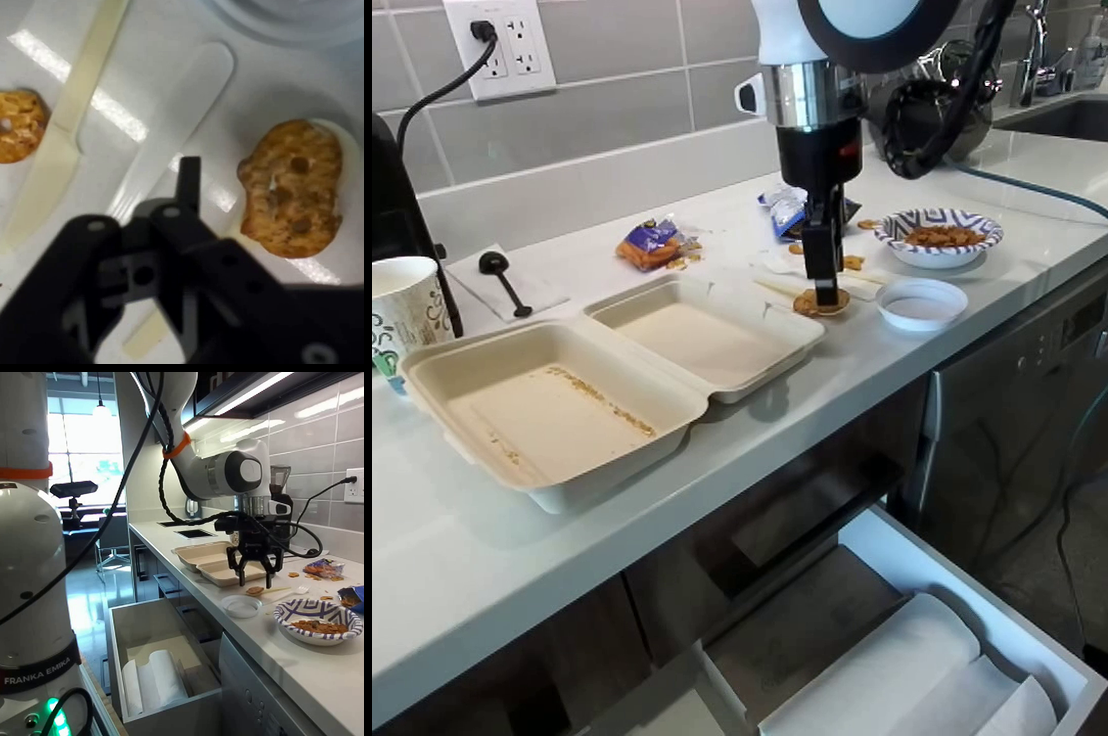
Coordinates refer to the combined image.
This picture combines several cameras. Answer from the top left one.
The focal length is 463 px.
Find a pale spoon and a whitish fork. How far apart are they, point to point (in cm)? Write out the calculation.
Pale spoon: pixel (349, 149), depth ≈ 17.8 cm
Whitish fork: pixel (171, 131), depth ≈ 18.9 cm
Difference across the image ≈ 7.0 cm
Depth difference = 18.9 − 17.8 = 1.1 cm
Distance = √(difference across the image² + depth difference²) = √(7.0² + 1.1²) = 7.1 cm
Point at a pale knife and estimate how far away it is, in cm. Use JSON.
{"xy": [79, 93], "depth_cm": 18.7}
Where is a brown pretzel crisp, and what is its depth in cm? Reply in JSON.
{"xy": [299, 190], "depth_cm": 18.1}
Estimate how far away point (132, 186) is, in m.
0.197
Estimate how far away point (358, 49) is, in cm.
17.5
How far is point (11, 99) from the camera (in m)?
0.187
